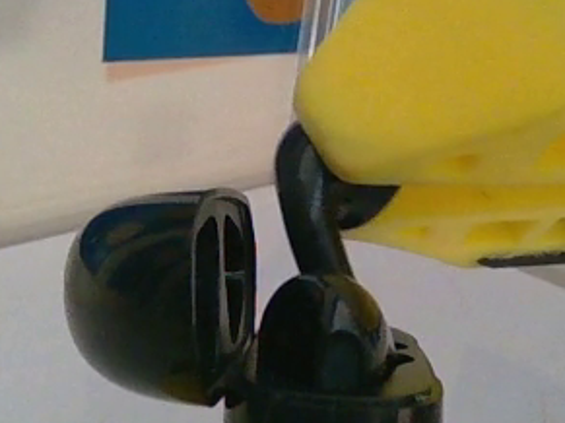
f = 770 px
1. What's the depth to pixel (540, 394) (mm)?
485mm.
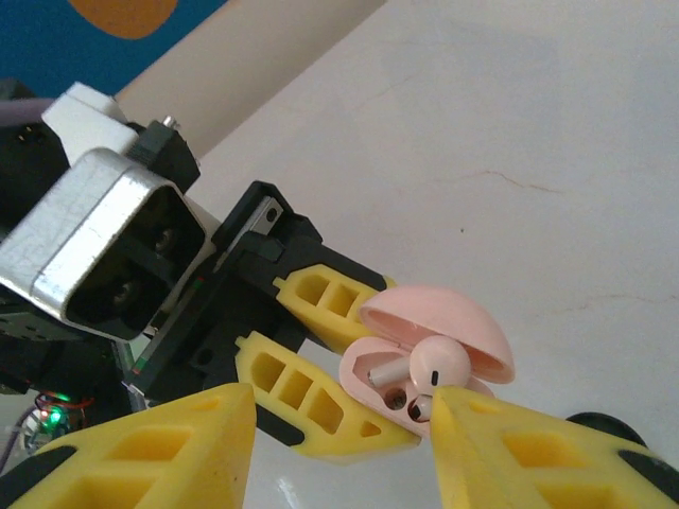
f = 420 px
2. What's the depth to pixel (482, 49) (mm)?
505mm.
